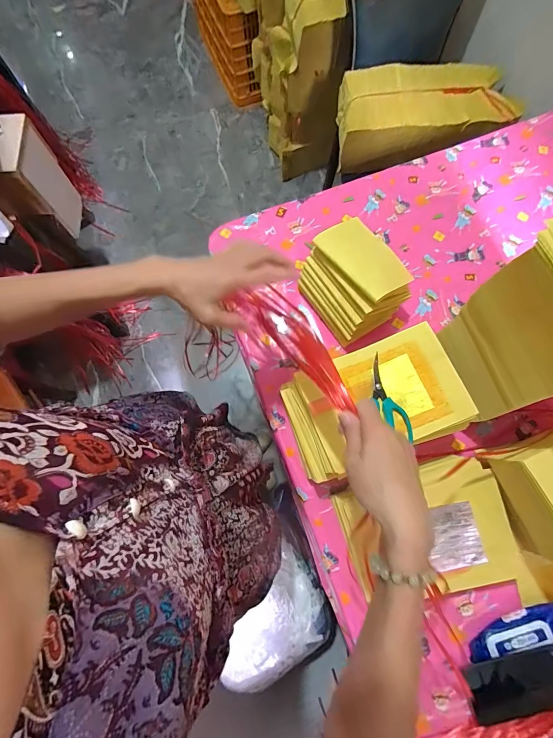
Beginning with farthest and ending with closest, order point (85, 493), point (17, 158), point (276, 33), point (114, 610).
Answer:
point (276, 33) > point (17, 158) > point (85, 493) > point (114, 610)

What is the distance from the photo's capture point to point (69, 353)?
1.396 m

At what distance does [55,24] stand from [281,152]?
1.601m

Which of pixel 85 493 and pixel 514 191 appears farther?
pixel 514 191

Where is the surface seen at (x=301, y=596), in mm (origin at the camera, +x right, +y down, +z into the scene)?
(54, 494, 771)

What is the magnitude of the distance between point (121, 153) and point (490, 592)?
6.710ft

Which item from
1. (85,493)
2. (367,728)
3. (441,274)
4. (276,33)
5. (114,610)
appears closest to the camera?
(114,610)

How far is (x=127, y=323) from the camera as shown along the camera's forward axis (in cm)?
147.0

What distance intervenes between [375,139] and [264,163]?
2.561ft

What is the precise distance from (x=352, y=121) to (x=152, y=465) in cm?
110.5

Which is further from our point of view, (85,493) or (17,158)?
(17,158)

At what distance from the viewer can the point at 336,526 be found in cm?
60.4

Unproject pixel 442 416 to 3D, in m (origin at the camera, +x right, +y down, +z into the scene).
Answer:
(0.244, 0.070, 0.521)

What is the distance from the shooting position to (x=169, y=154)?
1.646 meters

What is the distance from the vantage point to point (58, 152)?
4.837 feet

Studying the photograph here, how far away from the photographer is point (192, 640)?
21.4 centimetres

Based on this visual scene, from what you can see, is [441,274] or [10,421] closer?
[10,421]

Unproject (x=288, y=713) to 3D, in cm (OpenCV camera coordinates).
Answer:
(2.7, 79.6, 82.0)

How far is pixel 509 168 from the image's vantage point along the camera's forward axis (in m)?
0.749

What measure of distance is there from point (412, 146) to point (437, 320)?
0.659 metres

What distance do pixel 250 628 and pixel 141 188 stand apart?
175.3 centimetres

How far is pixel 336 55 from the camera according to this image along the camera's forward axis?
1106 millimetres

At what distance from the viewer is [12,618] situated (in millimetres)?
147
